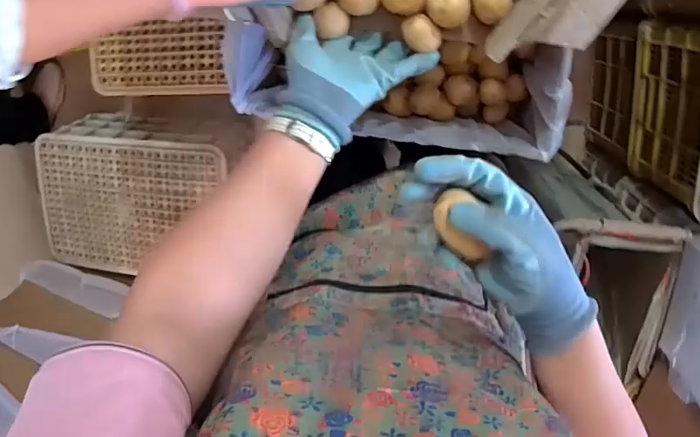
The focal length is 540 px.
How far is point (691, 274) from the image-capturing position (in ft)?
2.60

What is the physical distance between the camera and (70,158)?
1176 millimetres

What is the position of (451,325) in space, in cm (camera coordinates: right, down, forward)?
(9.1, 10.0, 48.5)

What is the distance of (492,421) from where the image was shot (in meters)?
0.33

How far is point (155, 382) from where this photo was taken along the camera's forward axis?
12.60 inches

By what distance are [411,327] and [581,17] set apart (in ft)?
1.01

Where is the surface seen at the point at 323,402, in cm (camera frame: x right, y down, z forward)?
(-1.7, 11.6, 32.3)

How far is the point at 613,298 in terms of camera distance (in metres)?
0.97

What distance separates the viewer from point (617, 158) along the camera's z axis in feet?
3.80

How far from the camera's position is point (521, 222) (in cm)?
37.3

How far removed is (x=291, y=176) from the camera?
45.9 centimetres

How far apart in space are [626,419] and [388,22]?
47.2 centimetres

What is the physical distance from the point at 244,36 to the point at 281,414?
1.657ft

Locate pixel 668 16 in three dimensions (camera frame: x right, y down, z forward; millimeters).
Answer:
(636, -375, 880)

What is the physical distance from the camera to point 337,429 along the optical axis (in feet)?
0.98
